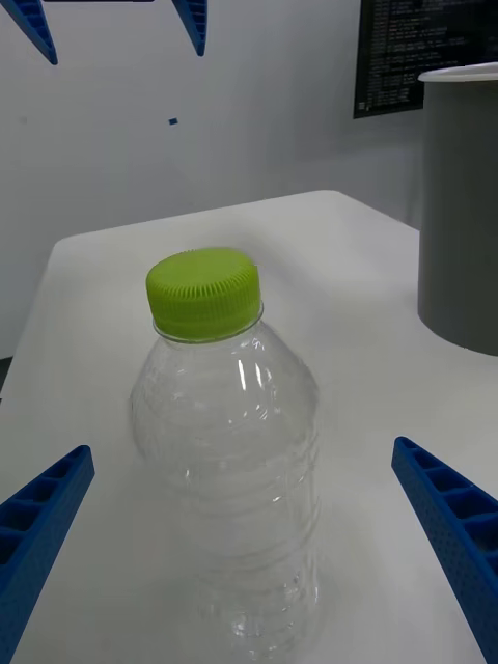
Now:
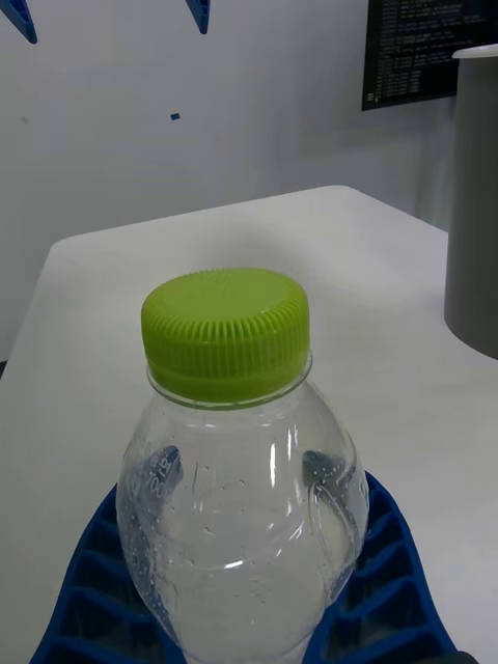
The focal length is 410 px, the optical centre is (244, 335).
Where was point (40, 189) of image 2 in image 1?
[40, 189]
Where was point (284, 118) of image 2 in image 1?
[279, 125]
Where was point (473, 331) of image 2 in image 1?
[440, 321]
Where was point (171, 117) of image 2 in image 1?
[169, 122]
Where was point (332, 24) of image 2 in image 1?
[326, 36]
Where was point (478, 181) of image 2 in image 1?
[441, 188]
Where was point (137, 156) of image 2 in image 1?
[135, 158]
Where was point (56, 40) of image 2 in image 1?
[59, 46]
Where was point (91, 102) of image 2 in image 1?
[92, 105]
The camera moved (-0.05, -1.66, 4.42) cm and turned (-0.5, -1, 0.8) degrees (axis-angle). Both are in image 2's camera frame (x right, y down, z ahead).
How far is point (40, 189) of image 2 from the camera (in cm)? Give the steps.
Same point in image 1: (40, 189)
Lens distortion: small
With the camera's turn undone = (40, 189) rotated by (0.5, 1, -0.8) degrees = (46, 189)
Disparity in x = 46 - 40 = 6 px, too small to triangulate
Depth ~ 143.2 cm
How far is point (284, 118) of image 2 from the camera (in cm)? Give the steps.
Same point in image 1: (279, 125)
Lens distortion: small
With the camera's turn undone = (279, 125) rotated by (0.5, 1, -0.8) degrees = (283, 120)
Disparity in y = 120 - 118 = 2 px, too small to triangulate
Depth ~ 157.8 cm
